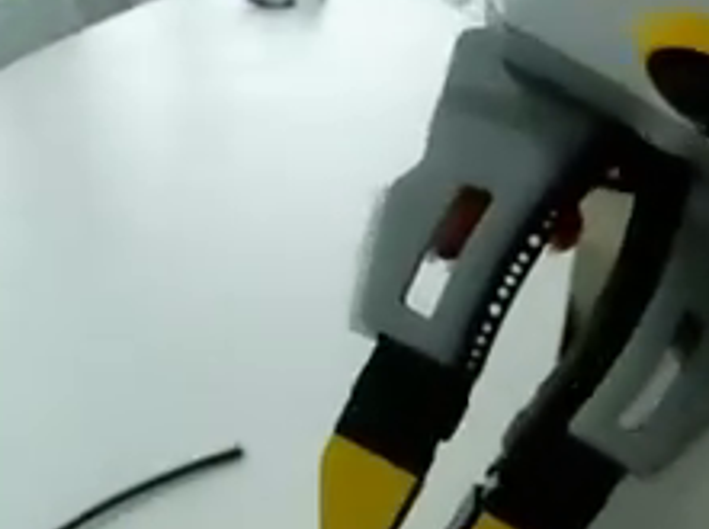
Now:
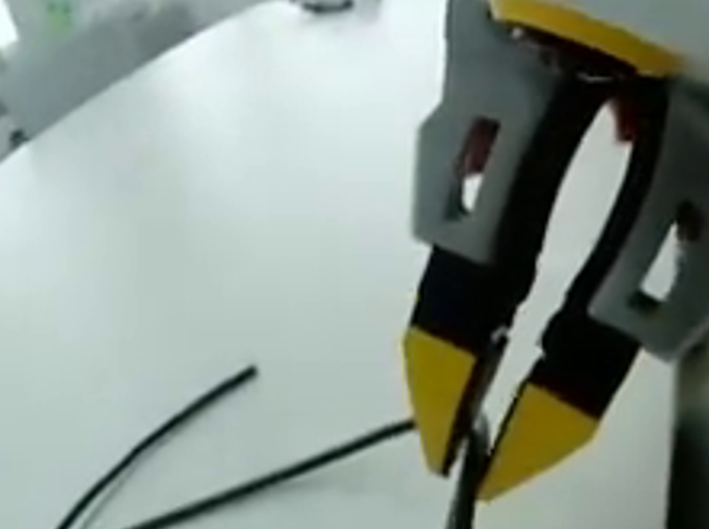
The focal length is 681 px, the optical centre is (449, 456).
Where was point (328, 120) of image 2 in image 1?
[253, 132]
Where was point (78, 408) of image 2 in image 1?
out of view
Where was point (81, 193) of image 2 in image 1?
[1, 166]
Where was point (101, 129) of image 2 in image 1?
[29, 95]
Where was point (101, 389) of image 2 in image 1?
[1, 392]
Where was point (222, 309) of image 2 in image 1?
[127, 327]
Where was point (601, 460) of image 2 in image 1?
out of view
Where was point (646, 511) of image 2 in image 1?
out of view
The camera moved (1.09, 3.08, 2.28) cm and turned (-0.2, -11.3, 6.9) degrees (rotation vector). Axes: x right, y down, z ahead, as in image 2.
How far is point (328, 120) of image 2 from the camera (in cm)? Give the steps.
Match in image 1: (253, 132)
Lens distortion: too large to triangulate
Estimated depth ~ 66.4 cm
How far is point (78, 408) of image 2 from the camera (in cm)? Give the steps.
Match in image 1: out of view, so can't triangulate
Estimated depth ~ 39.0 cm
